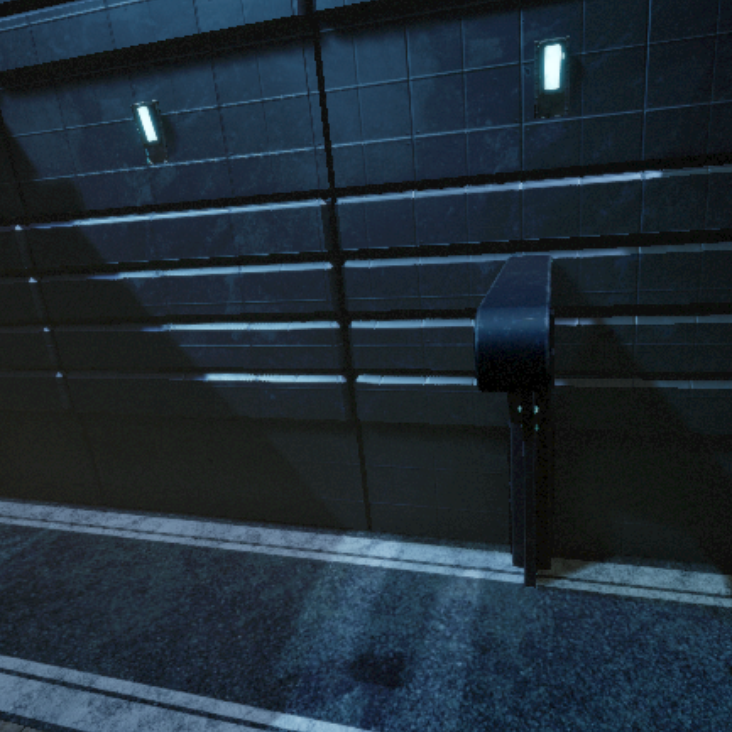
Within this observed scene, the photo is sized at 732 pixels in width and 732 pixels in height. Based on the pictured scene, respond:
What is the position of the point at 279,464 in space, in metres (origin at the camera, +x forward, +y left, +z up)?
(10.17, 1.57, -1.82)

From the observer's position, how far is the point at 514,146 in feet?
23.7

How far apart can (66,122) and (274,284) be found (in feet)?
14.9

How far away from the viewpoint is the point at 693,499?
7.91 metres

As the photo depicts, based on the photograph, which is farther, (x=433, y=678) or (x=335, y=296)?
(x=335, y=296)

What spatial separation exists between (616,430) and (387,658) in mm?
4524

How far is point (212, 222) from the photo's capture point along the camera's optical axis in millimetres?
8808

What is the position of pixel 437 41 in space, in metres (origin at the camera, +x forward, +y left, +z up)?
(7.14, -0.97, 4.33)

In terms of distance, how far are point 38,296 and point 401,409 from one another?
725 centimetres

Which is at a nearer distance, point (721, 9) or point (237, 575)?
point (721, 9)

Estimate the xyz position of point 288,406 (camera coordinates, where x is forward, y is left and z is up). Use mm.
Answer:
(9449, 1316, -697)

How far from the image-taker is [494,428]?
8444 millimetres

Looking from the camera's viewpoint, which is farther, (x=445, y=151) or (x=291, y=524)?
(x=291, y=524)

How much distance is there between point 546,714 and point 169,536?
7.38 m

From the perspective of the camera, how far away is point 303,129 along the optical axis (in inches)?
318

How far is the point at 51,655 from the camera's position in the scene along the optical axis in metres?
8.08

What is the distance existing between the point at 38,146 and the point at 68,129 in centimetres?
75

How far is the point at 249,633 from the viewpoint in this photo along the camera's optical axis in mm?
8017

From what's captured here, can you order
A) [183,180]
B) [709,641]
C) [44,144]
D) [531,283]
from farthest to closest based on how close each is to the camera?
[44,144]
[183,180]
[709,641]
[531,283]

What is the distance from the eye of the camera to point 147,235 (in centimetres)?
928

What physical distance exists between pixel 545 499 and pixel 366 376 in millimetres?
3398

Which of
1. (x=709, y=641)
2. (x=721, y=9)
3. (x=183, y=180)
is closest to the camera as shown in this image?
(x=721, y=9)

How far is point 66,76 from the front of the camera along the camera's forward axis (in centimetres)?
907
